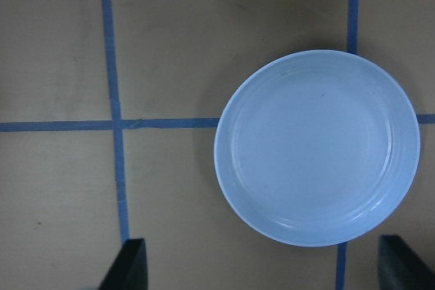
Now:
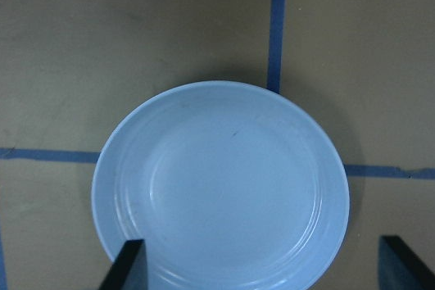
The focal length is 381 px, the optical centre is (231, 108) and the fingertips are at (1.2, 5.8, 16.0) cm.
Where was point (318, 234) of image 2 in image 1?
[393, 173]
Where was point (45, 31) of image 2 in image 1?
[169, 22]
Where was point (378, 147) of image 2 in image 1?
out of view
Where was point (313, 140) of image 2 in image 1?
[388, 95]
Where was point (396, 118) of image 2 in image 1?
out of view
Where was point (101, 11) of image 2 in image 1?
[214, 4]
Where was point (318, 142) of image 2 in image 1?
[393, 96]
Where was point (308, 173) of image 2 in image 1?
[383, 123]
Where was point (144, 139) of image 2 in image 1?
[251, 104]
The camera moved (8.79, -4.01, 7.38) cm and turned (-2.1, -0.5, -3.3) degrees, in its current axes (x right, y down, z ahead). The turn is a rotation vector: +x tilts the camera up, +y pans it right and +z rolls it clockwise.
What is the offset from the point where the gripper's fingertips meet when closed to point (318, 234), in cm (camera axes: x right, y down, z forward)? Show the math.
Match in image 1: (393, 173)
Lens distortion: small
Without the rotation = (393, 173) rotated by (2.1, 0.5, 3.3) degrees = (392, 168)
Shift in x = 392 - 318 = 74 px
Pixels from centre = 392 - 231 = 161 px
Depth = (focal length × move right - pixels from centre × move ahead) / shift = (381 × 8.79 - 161 × 7.38) / 74 = (3348.99 - 1188.18) / 74 = 2160.81 / 74 = 29.2 cm
Right of the camera = (x - centre x) × depth / focal length = (318 - 231) × 29.2 / 381 = 6.7 cm
Down from the camera = (y - centre y) × depth / focal length = (234 - 108) × 29.2 / 381 = 9.7 cm
Offset = (right, down, depth) - fingertips = (6.7, 9.7, 29.2) - (1.2, 5.8, 16.0) = (5.5, 3.9, 13.2) cm
Would the fingertips close on that exact spot? no
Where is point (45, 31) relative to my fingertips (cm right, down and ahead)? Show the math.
Match in image 1: (169, 22)
Lens distortion: small
Without the rotation = (169, 22) rotated by (2.1, 0.5, 3.3) degrees = (177, 4)
Shift in x = 177 - 45 = 132 px
Pixels from centre = 177 - 231 = -54 px
Depth = (focal length × move right - pixels from centre × move ahead) / shift = (381 × 8.79 - (-54) × 7.38) / 132 = (3348.99 - (-398.52)) / 132 = 3747.51 / 132 = 28.4 cm
Right of the camera = (x - centre x) × depth / focal length = (45 - 231) × 28.4 / 381 = -13.9 cm
Down from the camera = (y - centre y) × depth / focal length = (31 - 108) × 28.4 / 381 = -5.7 cm
Offset = (right, down, depth) - fingertips = (-13.9, -5.7, 28.4) - (1.2, 5.8, 16.0) = (-15.1, -11.5, 12.4) cm
Would the fingertips close on that exact spot? no
